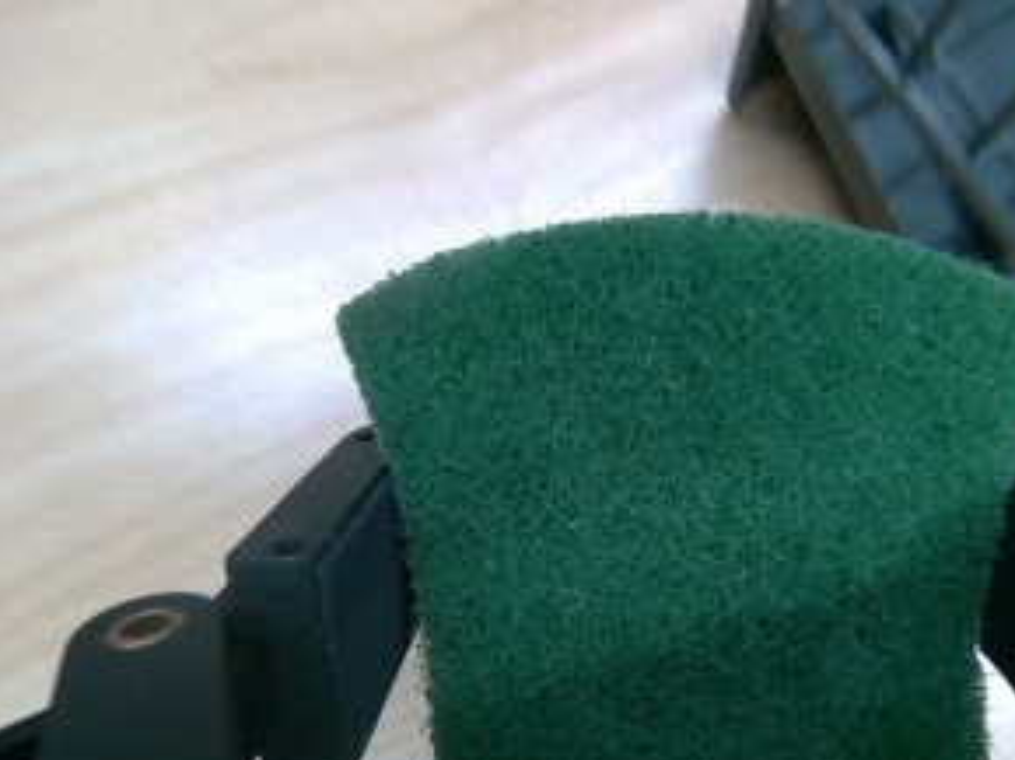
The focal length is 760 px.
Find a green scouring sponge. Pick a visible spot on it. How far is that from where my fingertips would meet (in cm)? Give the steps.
Where the fingertips would meet: at (681, 471), depth: about 11.4 cm
Green scouring sponge: at (701, 404), depth: about 7.1 cm
Forward = object depth - fingertip depth = 7.1 - 11.4 = -4.3 cm
Right of the fingertips: about -0.2 cm
Down from the fingertips: about -0.9 cm
Total distance = sqrt(forward^2 + right^2 + down^2) = sqrt((-4.3)^2 + (-0.2)^2 + (-0.9)^2) = 4.4 cm
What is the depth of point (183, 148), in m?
0.193
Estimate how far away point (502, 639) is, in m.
0.074
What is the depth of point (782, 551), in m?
0.072
